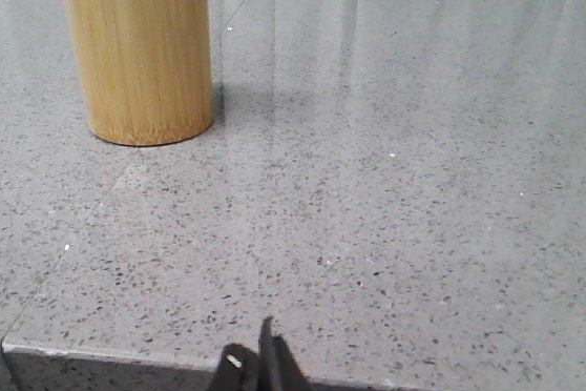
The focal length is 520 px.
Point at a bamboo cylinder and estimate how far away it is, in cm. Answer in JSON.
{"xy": [141, 49], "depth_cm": 27.6}
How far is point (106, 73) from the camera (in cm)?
28.7
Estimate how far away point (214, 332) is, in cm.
18.6
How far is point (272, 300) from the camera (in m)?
0.199
